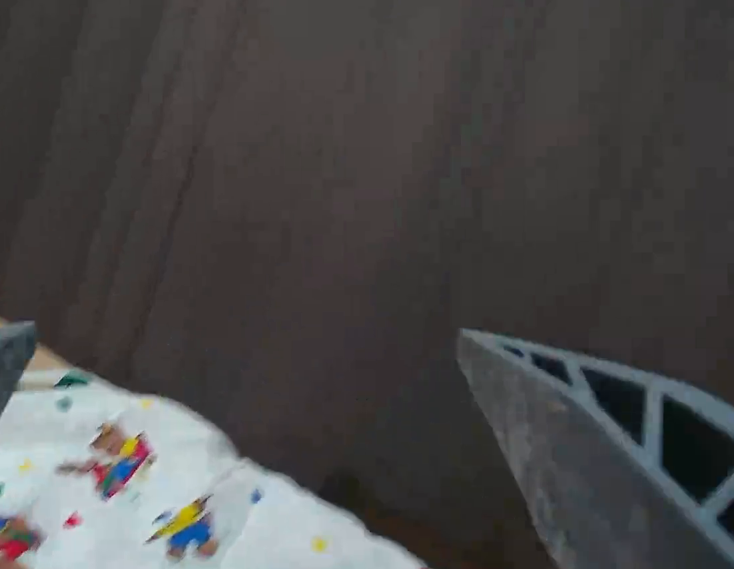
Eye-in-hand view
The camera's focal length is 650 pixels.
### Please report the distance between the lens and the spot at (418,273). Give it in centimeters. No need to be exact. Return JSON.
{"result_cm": 105}

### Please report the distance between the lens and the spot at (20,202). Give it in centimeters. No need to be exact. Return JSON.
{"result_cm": 126}

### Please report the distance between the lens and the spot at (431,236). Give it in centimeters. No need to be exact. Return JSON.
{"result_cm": 104}

